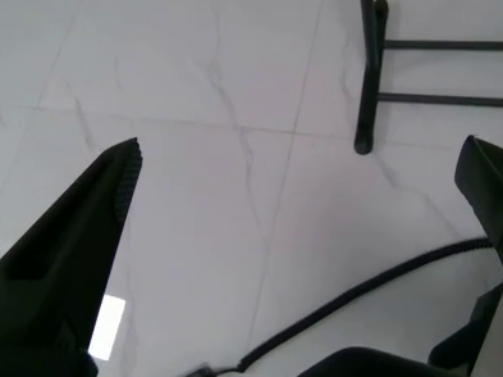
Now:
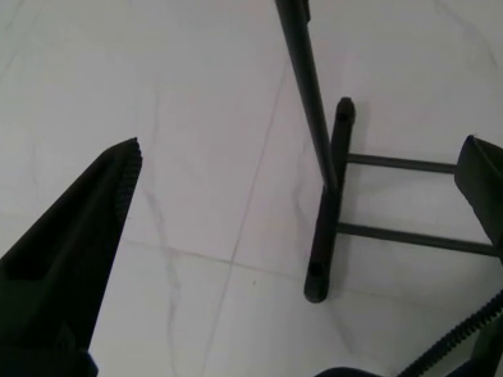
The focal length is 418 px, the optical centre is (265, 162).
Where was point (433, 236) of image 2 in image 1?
[457, 97]
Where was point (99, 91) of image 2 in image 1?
[165, 12]
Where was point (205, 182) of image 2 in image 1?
[265, 75]
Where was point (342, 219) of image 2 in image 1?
[382, 90]
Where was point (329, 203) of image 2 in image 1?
[371, 78]
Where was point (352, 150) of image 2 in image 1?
[388, 38]
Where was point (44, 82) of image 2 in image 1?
[115, 9]
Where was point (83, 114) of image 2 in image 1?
[154, 32]
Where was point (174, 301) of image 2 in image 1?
[250, 165]
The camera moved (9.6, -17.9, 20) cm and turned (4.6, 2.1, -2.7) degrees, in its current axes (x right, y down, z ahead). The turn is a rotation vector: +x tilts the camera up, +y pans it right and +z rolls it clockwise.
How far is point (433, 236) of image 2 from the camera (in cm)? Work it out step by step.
Same point in image 1: (457, 97)
Lens distortion: small
Without the rotation = (457, 97) rotated by (-4.6, -2.1, 2.7) degrees = (439, 140)
Shift in y = 140 - 236 = -96 px
Pixels from centre = 140 - 162 = -22 px
Depth = (focal length × move down - pixels from centre × move ahead) / shift = (418 × (-17.9) - (-22) × 20) / (-96) = (-7482.2 - (-440)) / (-96) = -7042.2 / (-96) = 73.4 cm
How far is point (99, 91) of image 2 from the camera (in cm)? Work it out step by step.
Same point in image 1: (165, 12)
Lens distortion: small
Without the rotation = (165, 12) rotated by (-4.6, -2.1, 2.7) degrees = (158, 43)
Shift in x = 158 - 99 = 59 px
Pixels from centre = 158 - 265 = -107 px
Depth = (focal length × move right - pixels from centre × move ahead) / shift = (418 × 9.6 - (-107) × 20) / 59 = (4012.8 - (-2140)) / 59 = 6152.8 / 59 = 104.3 cm
